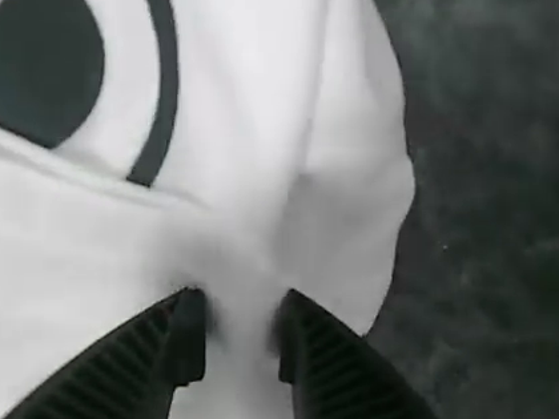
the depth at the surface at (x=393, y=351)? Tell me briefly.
Roughly 15.2 centimeters.
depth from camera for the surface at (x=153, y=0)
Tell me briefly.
Depth: 12.0 centimeters.
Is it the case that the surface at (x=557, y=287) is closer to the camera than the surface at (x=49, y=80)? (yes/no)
No
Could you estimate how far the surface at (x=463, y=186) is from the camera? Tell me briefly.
Approximately 14.6 centimeters.
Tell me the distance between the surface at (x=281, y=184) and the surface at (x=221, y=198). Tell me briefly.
1.3 centimeters
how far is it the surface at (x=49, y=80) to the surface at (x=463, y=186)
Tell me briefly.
Straight line: 9.7 centimeters.
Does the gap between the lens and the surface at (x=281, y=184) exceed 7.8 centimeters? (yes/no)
Yes
